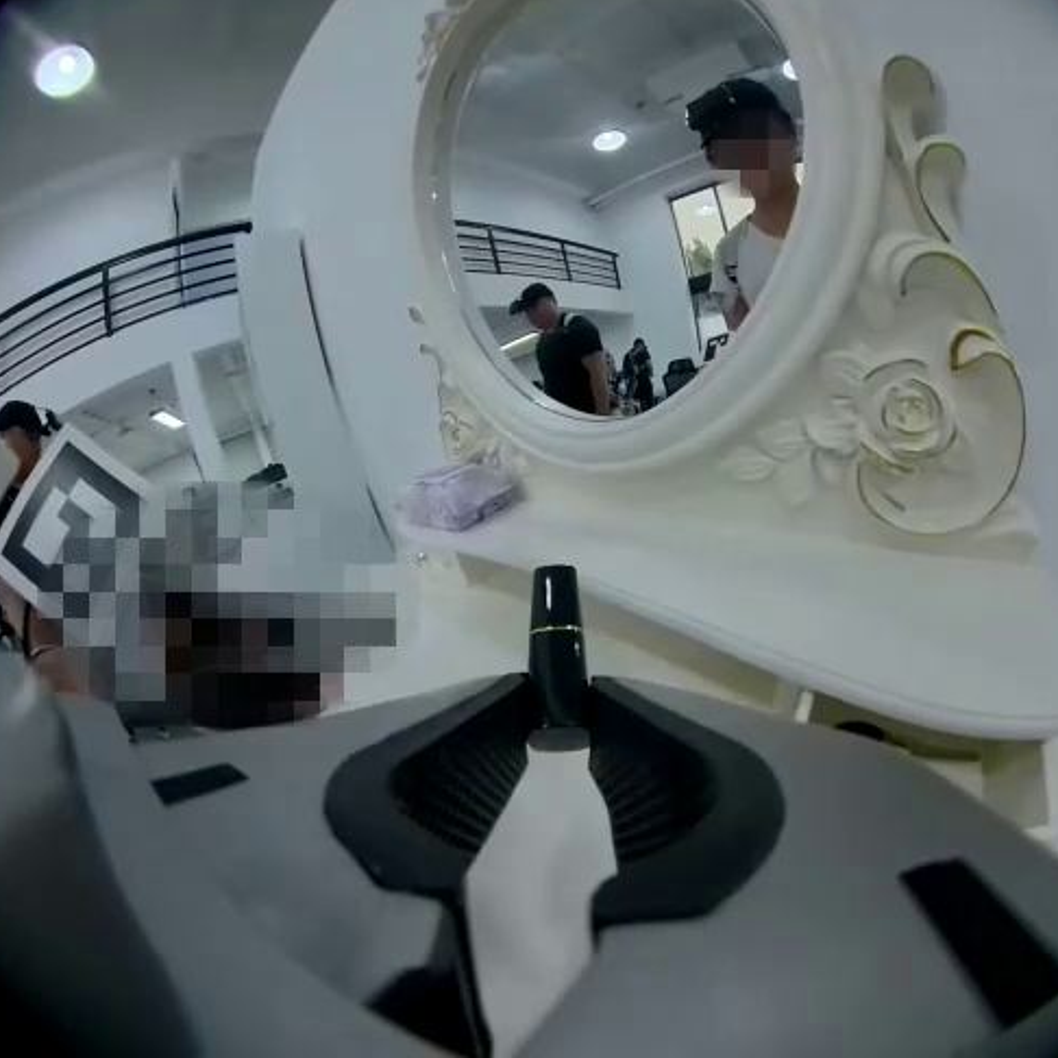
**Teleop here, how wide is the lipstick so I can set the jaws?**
I'd put it at 0.02 m.

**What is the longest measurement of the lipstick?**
It measures roughly 0.06 m.

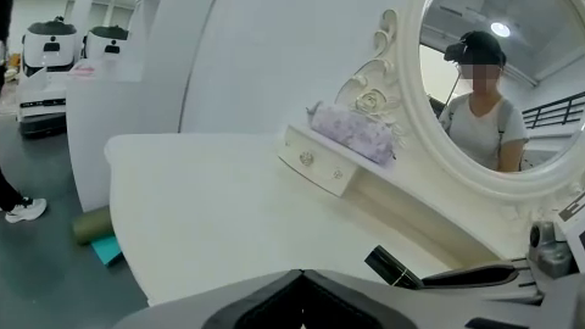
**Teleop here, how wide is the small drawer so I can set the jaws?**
I'd put it at 0.06 m.

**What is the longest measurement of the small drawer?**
It measures roughly 0.15 m.

